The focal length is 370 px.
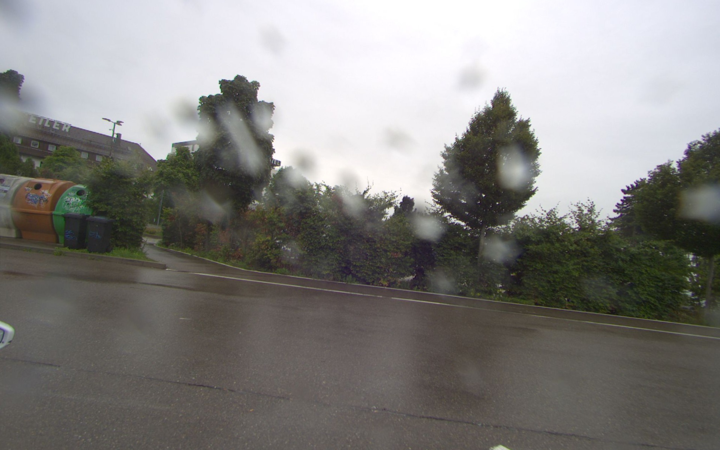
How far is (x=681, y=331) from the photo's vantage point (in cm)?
969

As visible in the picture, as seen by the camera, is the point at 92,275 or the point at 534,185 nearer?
the point at 92,275

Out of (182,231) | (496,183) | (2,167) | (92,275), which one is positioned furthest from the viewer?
(182,231)

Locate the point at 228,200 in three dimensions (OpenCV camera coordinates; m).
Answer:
(-5.21, -1.31, 14.49)

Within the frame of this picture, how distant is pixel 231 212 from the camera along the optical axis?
15.1m

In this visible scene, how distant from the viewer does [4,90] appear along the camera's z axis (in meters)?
14.6

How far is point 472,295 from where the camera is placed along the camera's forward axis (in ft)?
37.5

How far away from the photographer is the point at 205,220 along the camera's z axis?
14713 mm

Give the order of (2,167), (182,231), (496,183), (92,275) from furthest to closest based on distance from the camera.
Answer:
(182,231)
(2,167)
(496,183)
(92,275)

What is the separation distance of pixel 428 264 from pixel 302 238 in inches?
162

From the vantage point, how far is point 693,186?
38.1 ft

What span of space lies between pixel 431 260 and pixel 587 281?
490 centimetres

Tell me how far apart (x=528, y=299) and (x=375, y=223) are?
5319 mm

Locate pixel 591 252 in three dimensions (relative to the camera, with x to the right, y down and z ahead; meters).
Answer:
(7.22, 0.53, 11.64)

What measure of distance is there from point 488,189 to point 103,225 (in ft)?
34.6

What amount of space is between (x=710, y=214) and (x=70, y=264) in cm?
1825

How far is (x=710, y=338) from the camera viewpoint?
370 inches

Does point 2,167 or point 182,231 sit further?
point 182,231

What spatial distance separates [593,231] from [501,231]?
310 centimetres

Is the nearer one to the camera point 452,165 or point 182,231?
point 452,165

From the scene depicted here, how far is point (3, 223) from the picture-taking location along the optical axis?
10119 millimetres

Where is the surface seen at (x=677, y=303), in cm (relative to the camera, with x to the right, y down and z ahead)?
(999, 208, 1169)

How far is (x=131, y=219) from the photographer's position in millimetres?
10405
